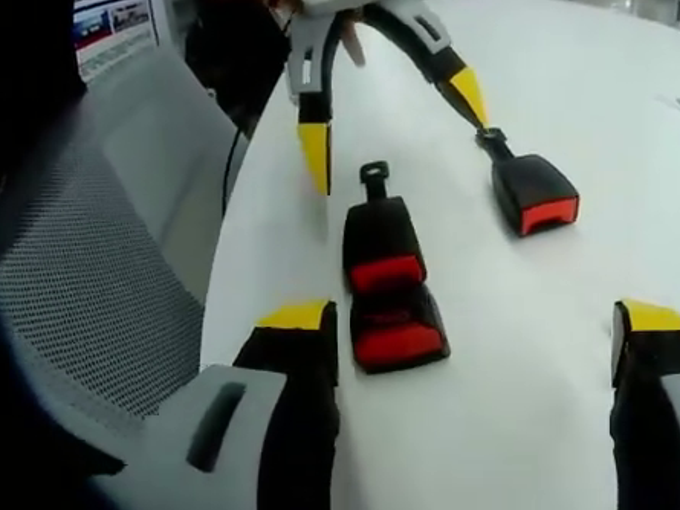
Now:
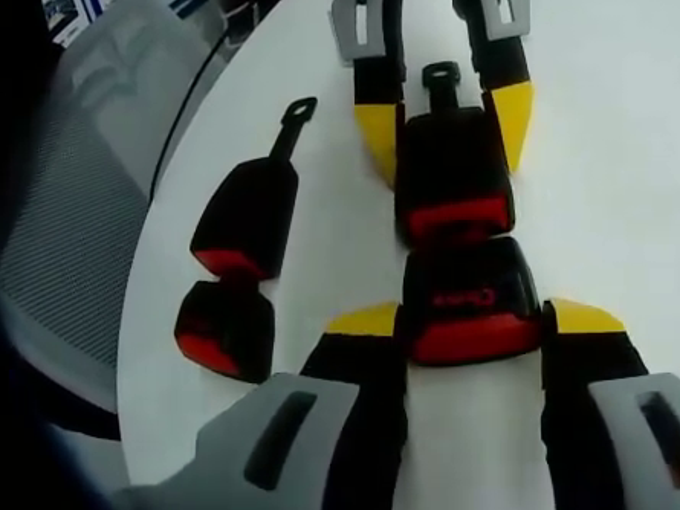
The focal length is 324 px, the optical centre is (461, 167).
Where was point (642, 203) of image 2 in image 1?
[627, 194]
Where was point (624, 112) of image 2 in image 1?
[598, 149]
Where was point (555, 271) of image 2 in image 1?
[597, 234]
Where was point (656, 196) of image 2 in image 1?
[633, 188]
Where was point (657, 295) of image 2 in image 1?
[655, 233]
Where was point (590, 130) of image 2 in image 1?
[582, 162]
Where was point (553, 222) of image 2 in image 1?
[584, 211]
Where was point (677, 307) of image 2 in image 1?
[669, 237]
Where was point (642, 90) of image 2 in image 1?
[604, 134]
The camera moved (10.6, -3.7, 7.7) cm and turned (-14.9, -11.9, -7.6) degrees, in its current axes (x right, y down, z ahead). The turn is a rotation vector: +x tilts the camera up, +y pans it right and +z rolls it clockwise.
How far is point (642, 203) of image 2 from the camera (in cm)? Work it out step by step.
Same point in image 1: (627, 194)
Lens distortion: too large to triangulate
Depth by eye ≈ 15.4 cm
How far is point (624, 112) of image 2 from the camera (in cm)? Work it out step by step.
Same point in image 1: (598, 149)
Lens distortion: too large to triangulate
Depth by eye ≈ 20.2 cm
